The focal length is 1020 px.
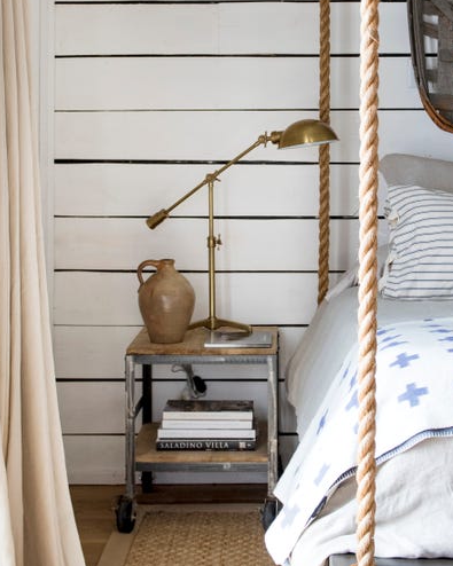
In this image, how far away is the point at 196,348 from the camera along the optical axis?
10.1ft

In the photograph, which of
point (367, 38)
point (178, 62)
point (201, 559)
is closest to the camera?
point (367, 38)

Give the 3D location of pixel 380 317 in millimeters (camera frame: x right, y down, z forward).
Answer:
(397, 88, 2636)

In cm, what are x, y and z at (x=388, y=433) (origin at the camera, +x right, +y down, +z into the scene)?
(28, 26, 178)

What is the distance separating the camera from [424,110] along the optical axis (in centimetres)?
340

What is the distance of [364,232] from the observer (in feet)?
5.37

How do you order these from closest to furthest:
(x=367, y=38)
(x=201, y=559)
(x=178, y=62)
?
(x=367, y=38) < (x=201, y=559) < (x=178, y=62)

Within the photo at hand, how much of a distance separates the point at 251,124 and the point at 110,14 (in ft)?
1.99

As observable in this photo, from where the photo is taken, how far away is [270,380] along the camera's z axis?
9.97 feet

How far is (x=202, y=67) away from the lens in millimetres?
3422

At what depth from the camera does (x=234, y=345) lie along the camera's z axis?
10.1 feet

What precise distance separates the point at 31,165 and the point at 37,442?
2.02ft

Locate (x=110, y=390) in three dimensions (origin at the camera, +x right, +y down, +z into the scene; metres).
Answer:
(-0.39, 0.36, 3.55)

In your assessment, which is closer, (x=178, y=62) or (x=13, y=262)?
(x=13, y=262)

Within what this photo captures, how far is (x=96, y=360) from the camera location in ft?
11.6

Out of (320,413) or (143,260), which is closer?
(320,413)

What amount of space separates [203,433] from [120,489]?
23.9 inches

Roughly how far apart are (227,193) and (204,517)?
3.43ft

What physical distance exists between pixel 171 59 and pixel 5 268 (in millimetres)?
1446

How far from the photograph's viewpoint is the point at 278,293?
11.5 feet

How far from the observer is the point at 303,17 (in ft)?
11.1

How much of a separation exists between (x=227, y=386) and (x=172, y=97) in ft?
3.26

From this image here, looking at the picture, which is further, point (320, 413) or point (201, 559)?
point (201, 559)
